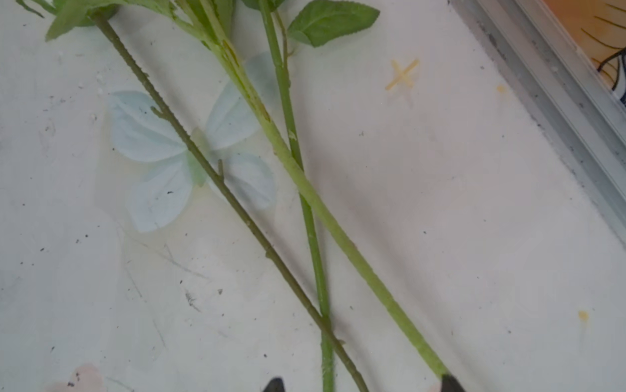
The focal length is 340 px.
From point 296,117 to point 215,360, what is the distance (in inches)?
5.16

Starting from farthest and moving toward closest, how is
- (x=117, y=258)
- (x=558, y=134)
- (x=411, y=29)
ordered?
1. (x=117, y=258)
2. (x=411, y=29)
3. (x=558, y=134)

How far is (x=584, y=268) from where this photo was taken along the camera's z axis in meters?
0.150

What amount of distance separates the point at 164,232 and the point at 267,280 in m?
0.066

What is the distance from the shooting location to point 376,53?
0.628 feet

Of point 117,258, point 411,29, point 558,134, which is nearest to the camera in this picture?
point 558,134

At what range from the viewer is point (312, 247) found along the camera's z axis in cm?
17.8

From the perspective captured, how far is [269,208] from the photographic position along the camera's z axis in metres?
0.192

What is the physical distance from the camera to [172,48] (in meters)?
0.221

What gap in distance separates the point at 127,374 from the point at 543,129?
257 millimetres

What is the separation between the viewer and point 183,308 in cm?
19.5

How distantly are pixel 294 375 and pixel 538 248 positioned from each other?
5.51 inches

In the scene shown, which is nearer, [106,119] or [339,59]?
[339,59]

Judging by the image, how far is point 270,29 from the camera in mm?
189

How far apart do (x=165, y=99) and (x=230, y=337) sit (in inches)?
5.32

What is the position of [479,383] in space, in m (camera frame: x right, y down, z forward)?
(0.083, 0.087, 0.154)

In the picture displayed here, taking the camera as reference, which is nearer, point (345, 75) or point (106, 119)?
point (345, 75)

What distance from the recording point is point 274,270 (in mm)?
186

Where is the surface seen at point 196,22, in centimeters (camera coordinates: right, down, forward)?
(-6.1, -8.7, 19.4)

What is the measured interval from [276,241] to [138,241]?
81mm

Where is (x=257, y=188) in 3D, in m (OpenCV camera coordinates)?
(-0.029, -0.003, 0.195)

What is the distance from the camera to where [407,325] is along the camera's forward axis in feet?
0.519

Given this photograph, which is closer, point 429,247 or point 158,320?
point 429,247
